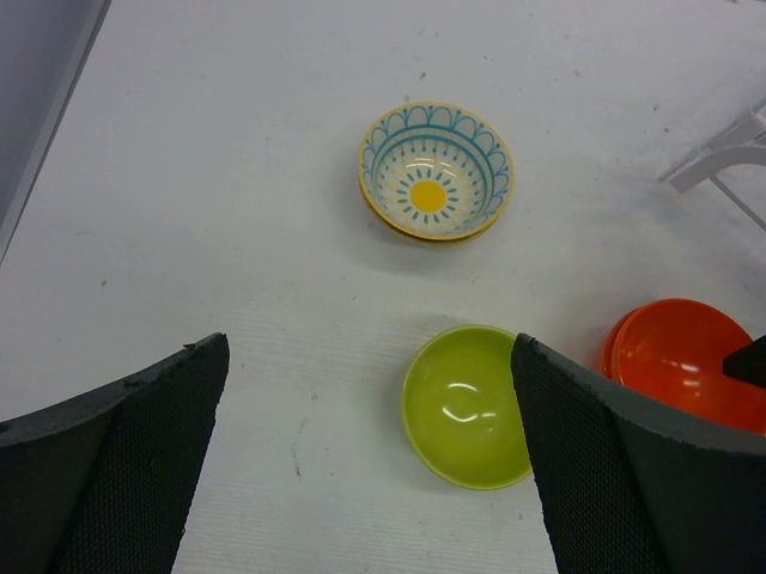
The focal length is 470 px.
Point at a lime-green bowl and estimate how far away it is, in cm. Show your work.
Location: (461, 415)
Edge pixels: (452, 330), (473, 488)
Apparent size = √((473 − 452)² + (488 − 330)²) = 159 px
True size ≈ 10.9 cm
Distance = focal length × true size ÷ apparent size = 470 × 10.9 ÷ 159 = 32.2 cm
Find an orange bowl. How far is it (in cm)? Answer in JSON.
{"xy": [672, 347], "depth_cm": 37.7}
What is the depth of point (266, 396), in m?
0.360
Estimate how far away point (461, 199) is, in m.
0.399
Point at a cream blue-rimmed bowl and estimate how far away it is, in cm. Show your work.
Location: (435, 166)
Edge pixels: (358, 171), (512, 171)
Apparent size = 512 − 358 = 154 px
True size ≈ 12.1 cm
Distance = focal length × true size ÷ apparent size = 470 × 12.1 ÷ 154 = 36.9 cm
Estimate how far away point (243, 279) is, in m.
0.383
